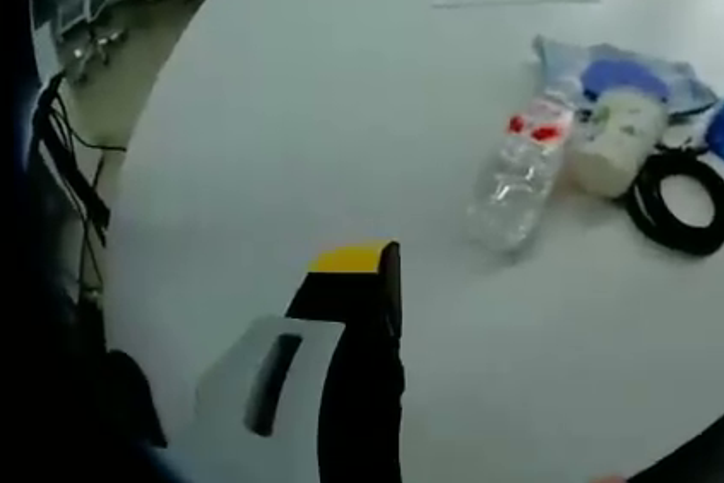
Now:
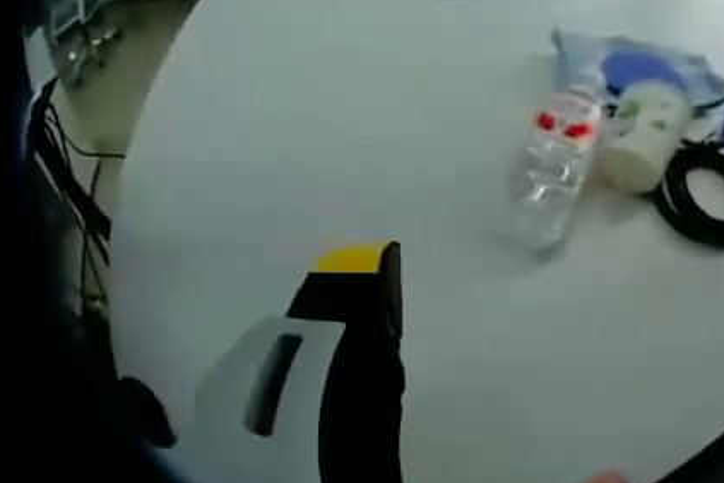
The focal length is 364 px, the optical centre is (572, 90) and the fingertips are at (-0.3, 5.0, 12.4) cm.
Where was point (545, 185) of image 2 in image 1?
[509, 185]
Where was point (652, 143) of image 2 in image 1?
[623, 147]
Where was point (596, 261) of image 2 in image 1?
[568, 264]
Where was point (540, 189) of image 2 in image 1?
[503, 189]
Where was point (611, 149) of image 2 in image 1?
[581, 153]
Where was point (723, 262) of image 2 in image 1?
[697, 269]
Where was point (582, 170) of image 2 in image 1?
[551, 173]
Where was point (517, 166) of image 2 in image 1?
[486, 169]
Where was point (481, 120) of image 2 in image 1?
[460, 125]
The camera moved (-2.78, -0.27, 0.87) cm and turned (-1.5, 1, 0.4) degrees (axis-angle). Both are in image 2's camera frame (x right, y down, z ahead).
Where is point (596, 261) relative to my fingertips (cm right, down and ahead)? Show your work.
Same point in image 1: (568, 264)
Lens distortion: too large to triangulate
Estimated depth: about 24.7 cm
Right of the camera: about 1.7 cm
Down from the camera: about 12.5 cm
Offset = (right, down, depth) - fingertips = (1.7, 12.5, 24.7) - (-0.3, 5.0, 12.4) = (2.0, 7.5, 12.3) cm
Is that point where the fingertips would close? no
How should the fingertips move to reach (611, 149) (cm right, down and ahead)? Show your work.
Same point in image 1: (581, 153)
Lens distortion: small
With the camera's turn undone = (581, 153) rotated by (1.5, -1, -0.4) degrees = (575, 143)
Shift in x = 575 - 611 = -36 px
Pixels from centre = 575 - 572 = 3 px
Depth = (focal length * move right - pixels from centre * move ahead) / shift = (364 * (-2.78) - 3 * 0.87) / (-36) = (-1011.92 - 2.61) / (-36) = -1014.53 / (-36) = 28.2 cm
Right of the camera = (x - centre x) * depth / focal length = (611 - 572) * 28.2 / 364 = 3.0 cm
Down from the camera = (y - centre y) * depth / focal length = (149 - 90) * 28.2 / 364 = 4.6 cm
Offset = (right, down, depth) - fingertips = (3.0, 4.6, 28.2) - (-0.3, 5.0, 12.4) = (3.3, -0.4, 15.8) cm
Is that point where the fingertips would close? no
